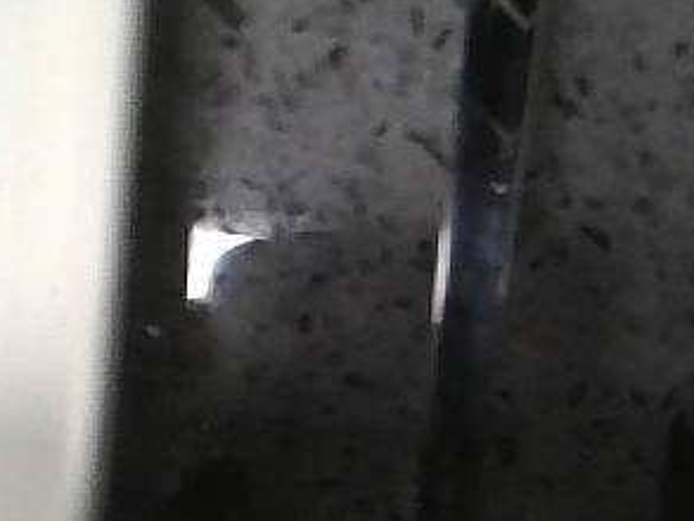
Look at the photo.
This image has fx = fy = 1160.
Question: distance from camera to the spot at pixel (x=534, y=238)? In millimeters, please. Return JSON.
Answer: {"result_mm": 118}

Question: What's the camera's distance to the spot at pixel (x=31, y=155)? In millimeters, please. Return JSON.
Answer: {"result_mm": 120}

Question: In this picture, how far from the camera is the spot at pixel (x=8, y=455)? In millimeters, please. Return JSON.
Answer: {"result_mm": 127}

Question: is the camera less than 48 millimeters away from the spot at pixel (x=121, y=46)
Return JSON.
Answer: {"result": false}

